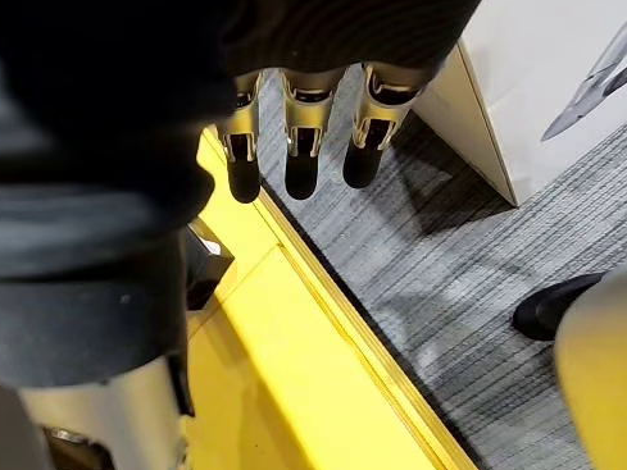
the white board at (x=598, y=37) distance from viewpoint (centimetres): 30.3
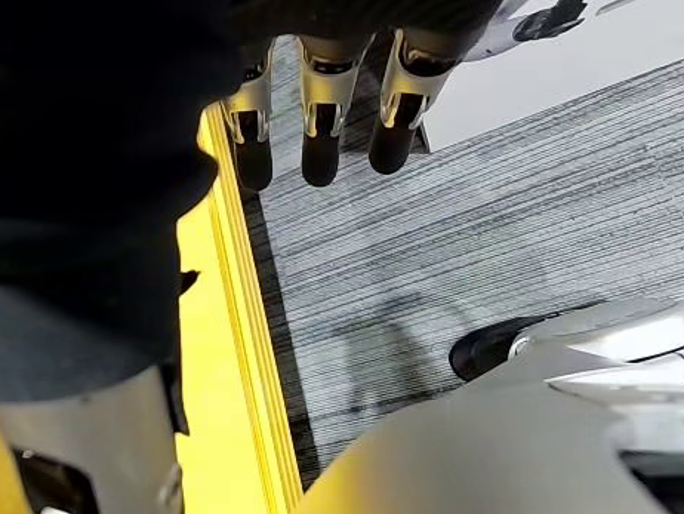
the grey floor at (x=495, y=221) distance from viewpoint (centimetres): 60.3
